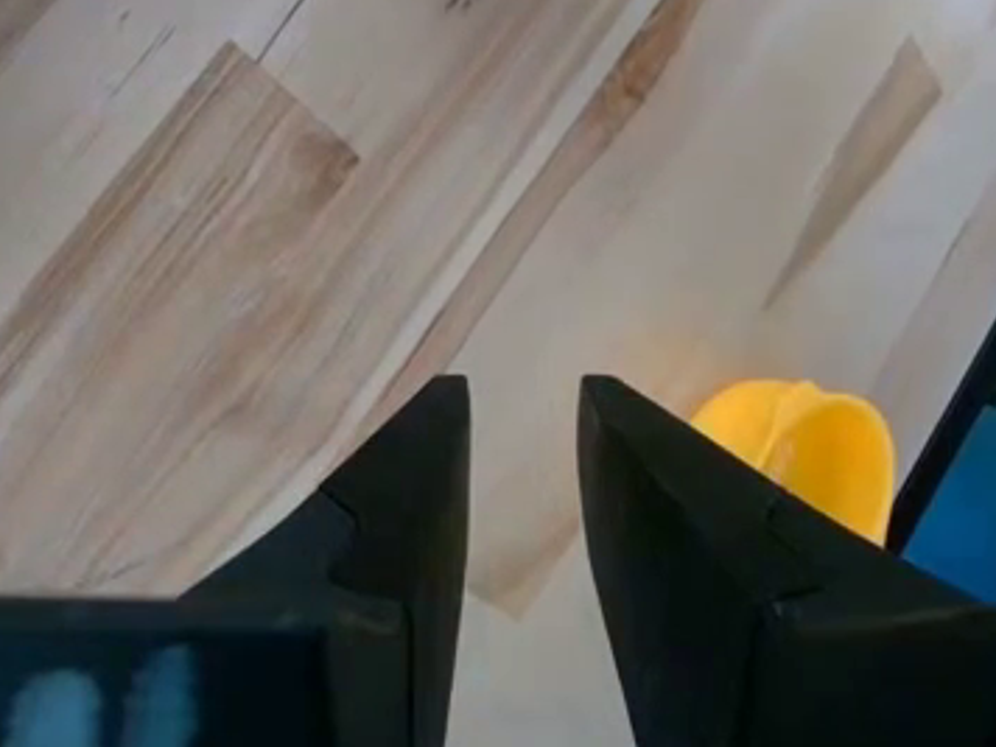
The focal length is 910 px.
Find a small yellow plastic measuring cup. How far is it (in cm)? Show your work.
Location: (809, 435)
Endpoints: (733, 383), (893, 490)
Apparent size = sqrt((893 - 733)^2 + (490 - 383)^2) = 192 px
True size ≈ 6.2 cm
Depth = focal length * true size / apparent size = 910 * 6.2 / 192 = 29.4 cm
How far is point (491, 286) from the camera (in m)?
0.255
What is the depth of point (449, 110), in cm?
24.0
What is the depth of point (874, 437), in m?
0.289
